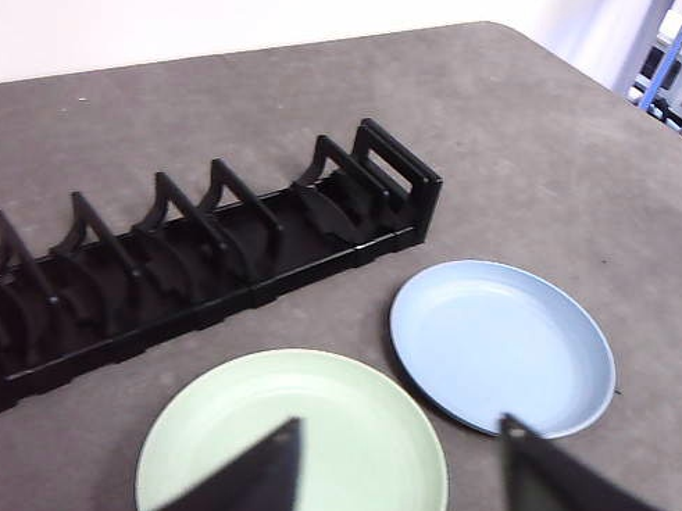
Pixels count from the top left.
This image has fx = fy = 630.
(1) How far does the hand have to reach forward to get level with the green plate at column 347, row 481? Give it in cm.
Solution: 25.7 cm ahead.
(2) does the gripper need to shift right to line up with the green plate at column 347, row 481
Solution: no
